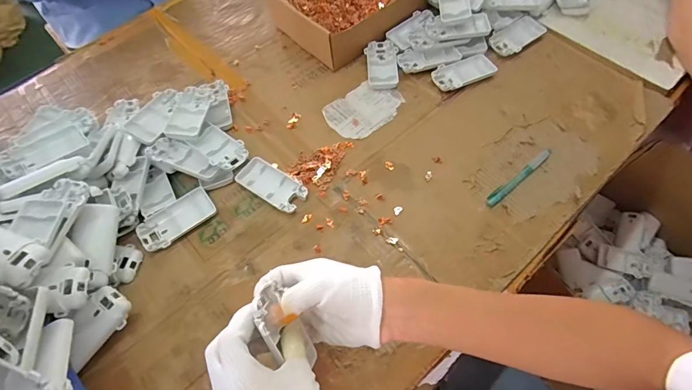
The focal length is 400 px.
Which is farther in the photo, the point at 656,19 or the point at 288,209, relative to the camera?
the point at 656,19

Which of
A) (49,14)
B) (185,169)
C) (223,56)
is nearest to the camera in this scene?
(185,169)

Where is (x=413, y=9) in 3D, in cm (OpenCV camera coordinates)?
(11.0, -30.1, 64.6)

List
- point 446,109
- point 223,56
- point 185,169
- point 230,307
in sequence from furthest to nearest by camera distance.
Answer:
point 223,56 → point 446,109 → point 185,169 → point 230,307

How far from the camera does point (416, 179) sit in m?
0.52

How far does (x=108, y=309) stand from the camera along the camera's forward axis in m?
0.43

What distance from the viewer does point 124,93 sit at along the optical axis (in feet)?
2.08

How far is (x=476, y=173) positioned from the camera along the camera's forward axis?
0.52m

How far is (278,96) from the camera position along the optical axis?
1.977 feet

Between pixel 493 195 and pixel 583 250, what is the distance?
392 millimetres

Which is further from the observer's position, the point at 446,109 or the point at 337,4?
the point at 337,4

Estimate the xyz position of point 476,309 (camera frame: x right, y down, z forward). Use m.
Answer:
(0.114, 0.100, 0.349)

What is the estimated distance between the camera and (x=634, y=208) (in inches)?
31.83

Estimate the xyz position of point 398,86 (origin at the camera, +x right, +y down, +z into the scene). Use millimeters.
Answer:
(79, -163, 601)

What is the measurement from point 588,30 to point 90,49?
831 millimetres

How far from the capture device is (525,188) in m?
0.51

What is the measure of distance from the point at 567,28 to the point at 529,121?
0.21m

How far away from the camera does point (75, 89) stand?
0.65m

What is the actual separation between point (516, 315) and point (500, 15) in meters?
0.51

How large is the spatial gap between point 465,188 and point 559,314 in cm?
20.2

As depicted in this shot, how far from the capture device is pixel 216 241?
0.49m

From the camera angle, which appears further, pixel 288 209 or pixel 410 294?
pixel 288 209

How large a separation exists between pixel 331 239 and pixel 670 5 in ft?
2.08
